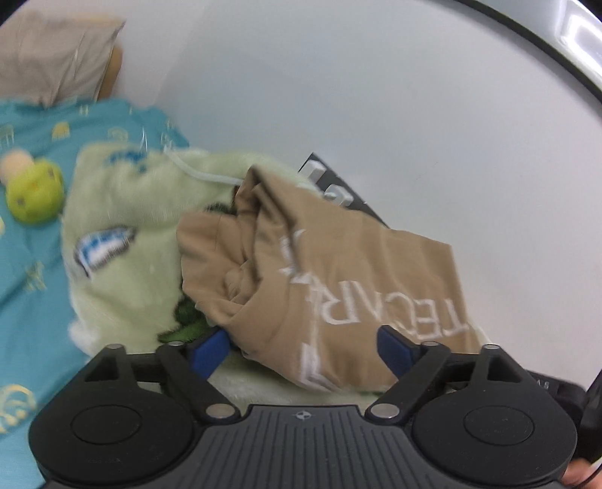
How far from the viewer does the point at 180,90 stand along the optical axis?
2.734ft

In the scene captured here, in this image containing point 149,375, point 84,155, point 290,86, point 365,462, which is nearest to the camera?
point 365,462

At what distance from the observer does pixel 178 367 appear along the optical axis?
0.261ft

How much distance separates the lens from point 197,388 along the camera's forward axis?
69 mm

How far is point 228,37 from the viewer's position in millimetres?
668

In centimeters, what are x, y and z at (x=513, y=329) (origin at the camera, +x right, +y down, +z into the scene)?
(37.3, 12.0, 38.8)

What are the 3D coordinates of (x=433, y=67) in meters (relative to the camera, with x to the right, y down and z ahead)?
(0.244, -0.366, 0.393)

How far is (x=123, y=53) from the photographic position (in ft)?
2.362

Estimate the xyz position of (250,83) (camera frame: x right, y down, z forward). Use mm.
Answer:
(-147, -486, 643)

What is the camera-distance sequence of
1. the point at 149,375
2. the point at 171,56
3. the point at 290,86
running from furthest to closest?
the point at 171,56 → the point at 290,86 → the point at 149,375

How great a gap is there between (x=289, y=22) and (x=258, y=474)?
84.2cm

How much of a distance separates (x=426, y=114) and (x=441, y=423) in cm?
52.0

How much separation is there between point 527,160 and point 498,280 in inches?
8.51

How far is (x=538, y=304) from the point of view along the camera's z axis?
358mm

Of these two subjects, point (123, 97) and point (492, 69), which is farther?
point (123, 97)

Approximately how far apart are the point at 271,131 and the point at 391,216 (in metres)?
0.358

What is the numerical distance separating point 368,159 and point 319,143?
0.386ft

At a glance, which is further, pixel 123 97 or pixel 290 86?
pixel 123 97

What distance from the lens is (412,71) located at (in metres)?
0.418

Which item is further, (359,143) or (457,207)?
(359,143)

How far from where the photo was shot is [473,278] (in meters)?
0.426

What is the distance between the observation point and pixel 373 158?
1.640 ft

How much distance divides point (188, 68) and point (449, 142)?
93.9 centimetres
